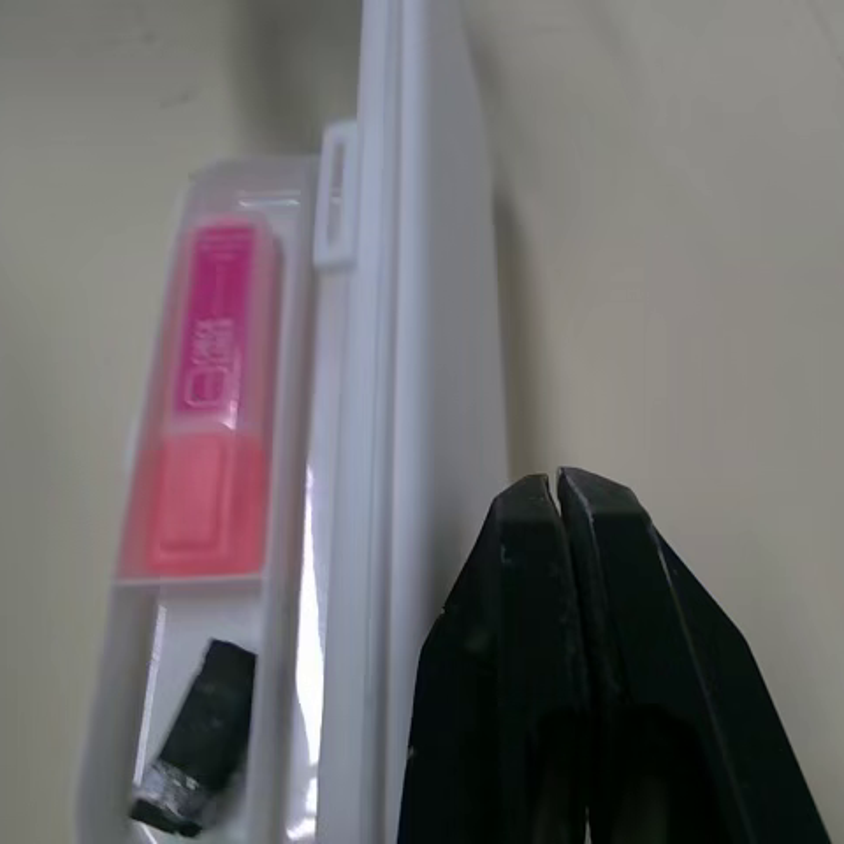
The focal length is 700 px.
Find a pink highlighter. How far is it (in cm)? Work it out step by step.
Pixel: (203, 461)
Opposite edges: (149, 394), (272, 403)
Apparent size = √((272 - 149)² + (403 - 394)²) = 123 px
Physical size ≈ 3.2 cm
Depth = focal length · physical size / apparent size = 700 · 3.2 / 123 = 18.2 cm
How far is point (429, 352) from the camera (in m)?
0.10
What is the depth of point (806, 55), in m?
0.26
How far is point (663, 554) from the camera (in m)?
0.07
